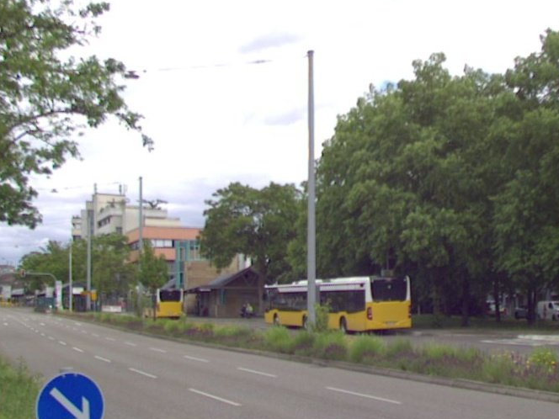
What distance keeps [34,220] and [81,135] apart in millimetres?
31459

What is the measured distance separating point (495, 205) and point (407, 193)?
699 centimetres

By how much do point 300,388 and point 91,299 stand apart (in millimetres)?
63412

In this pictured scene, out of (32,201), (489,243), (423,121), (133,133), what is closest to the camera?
(133,133)

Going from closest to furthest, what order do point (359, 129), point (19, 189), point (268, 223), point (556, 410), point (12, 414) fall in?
point (12, 414) → point (556, 410) → point (19, 189) → point (359, 129) → point (268, 223)

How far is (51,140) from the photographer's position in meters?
11.9

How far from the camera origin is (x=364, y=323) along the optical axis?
42879 millimetres

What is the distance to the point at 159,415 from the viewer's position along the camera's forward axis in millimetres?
12662

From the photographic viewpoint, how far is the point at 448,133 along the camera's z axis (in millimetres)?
46929

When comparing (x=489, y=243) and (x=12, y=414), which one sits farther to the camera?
(x=489, y=243)

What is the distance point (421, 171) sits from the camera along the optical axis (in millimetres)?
46709

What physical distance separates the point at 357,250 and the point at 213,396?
110ft

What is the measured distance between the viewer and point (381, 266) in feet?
153

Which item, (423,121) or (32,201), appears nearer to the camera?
(32,201)

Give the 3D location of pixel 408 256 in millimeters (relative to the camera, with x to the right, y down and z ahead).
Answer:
(8008, 2781, 51296)

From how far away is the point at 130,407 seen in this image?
13.8 meters

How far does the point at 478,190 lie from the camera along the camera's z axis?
44160 mm

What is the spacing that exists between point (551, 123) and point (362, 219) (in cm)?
1260

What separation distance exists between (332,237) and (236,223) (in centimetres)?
2262

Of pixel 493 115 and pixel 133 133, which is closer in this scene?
pixel 133 133

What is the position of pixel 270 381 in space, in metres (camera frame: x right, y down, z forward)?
(-0.21, 4.11, 20.32)

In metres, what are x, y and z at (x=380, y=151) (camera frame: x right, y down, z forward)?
(5.84, -3.18, 48.00)

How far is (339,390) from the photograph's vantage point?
1814 cm
